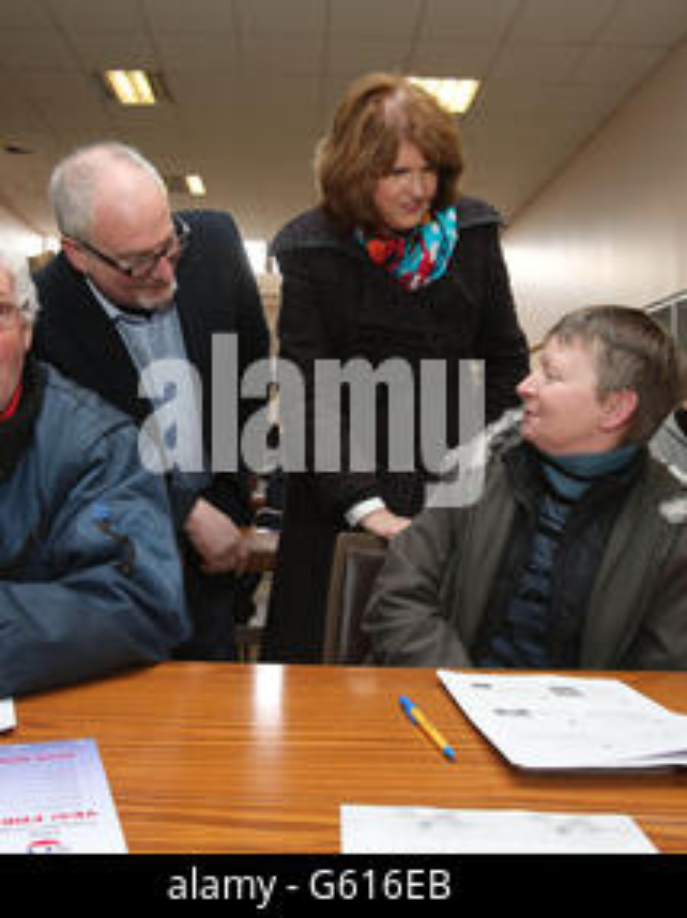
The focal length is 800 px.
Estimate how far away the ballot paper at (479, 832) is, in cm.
63.1
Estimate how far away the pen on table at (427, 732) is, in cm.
85.8
